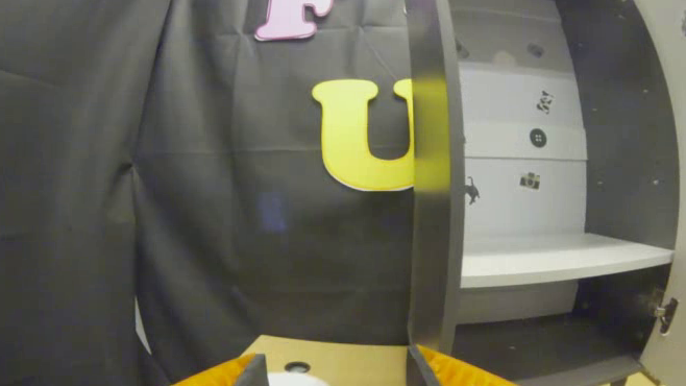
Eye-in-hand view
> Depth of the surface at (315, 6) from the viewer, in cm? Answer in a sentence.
From the look of it, the surface at (315, 6) is 88.2 centimetres from the camera.
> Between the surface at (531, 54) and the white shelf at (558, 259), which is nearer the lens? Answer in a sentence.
Measured from the camera, the closer of the white shelf at (558, 259) and the surface at (531, 54) is the white shelf at (558, 259).
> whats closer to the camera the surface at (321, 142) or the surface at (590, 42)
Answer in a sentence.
Comparing the surface at (321, 142) with the surface at (590, 42), the nearer to the camera is the surface at (590, 42).
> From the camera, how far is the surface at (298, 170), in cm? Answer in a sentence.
From the lens, the surface at (298, 170) is about 85.5 centimetres away.
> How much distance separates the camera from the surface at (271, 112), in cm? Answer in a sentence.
The camera is separated from the surface at (271, 112) by 87.0 centimetres.
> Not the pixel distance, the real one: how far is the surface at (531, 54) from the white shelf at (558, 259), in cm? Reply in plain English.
Straight-line distance, the surface at (531, 54) to the white shelf at (558, 259): 53.3 centimetres.
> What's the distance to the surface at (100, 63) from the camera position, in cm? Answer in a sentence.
The z-distance from the camera to the surface at (100, 63) is 67.8 centimetres.
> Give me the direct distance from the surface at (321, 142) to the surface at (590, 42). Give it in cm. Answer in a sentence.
The surface at (321, 142) and the surface at (590, 42) sit about 71.8 centimetres from each other.
